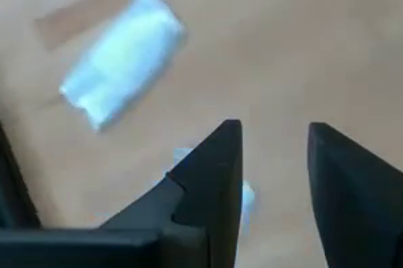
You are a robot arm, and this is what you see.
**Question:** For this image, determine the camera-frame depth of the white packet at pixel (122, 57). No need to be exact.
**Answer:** approximately 27 cm

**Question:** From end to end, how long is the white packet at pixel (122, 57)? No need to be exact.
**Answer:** approximately 9 cm

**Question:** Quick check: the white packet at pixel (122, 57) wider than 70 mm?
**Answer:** no

